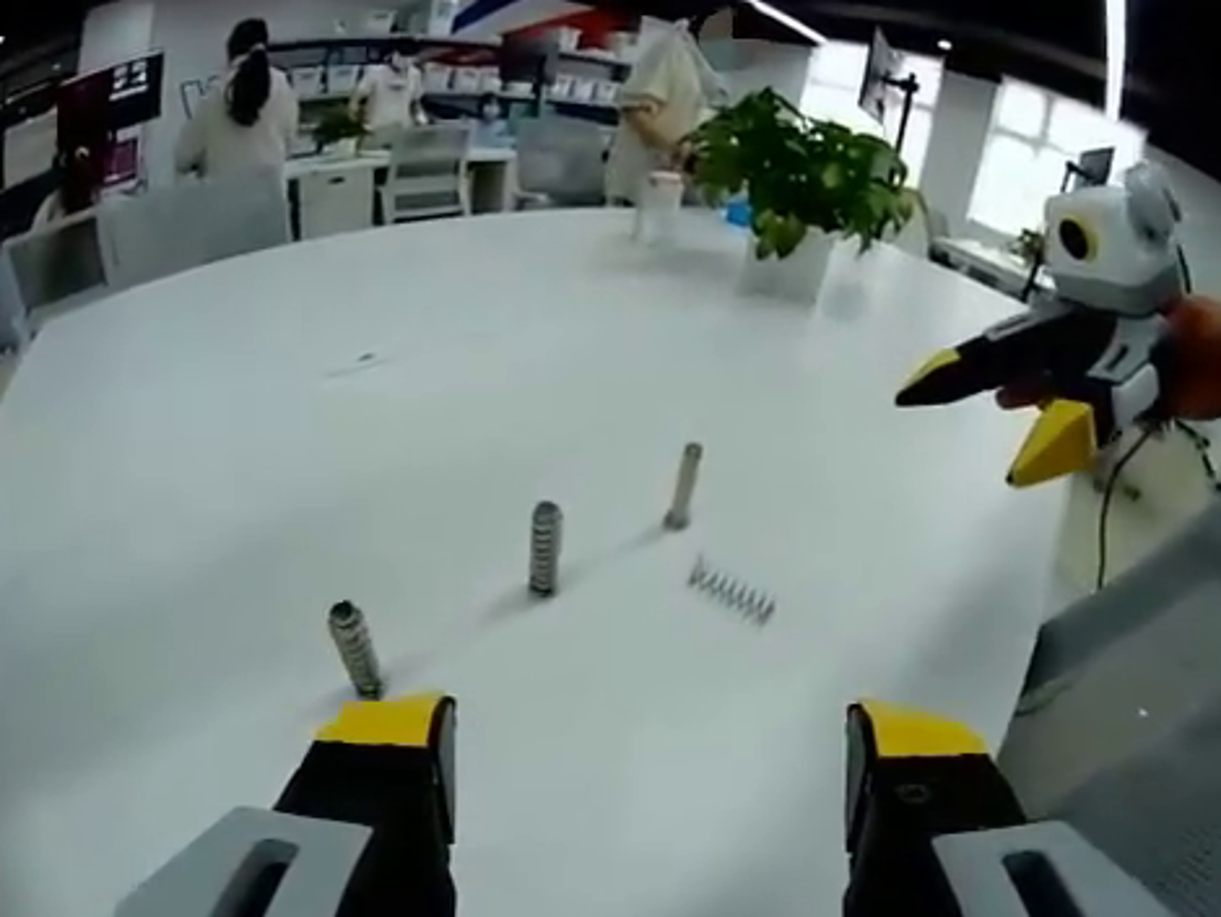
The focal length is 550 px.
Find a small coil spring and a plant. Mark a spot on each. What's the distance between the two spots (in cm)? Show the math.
Small coil spring: at (718, 585), depth: about 31.2 cm
Plant: at (811, 172), depth: about 71.2 cm
Difference across the image: about 52.5 cm
Depth difference = 71.2 - 31.2 = 40.0 cm
Straight-line distance = sqrt(difference across the image^2 + depth difference^2) = sqrt(52.5^2 + 40.0^2) = 66.0 cm
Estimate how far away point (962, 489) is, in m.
0.448
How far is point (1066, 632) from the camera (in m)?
0.296
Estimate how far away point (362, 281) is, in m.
0.658
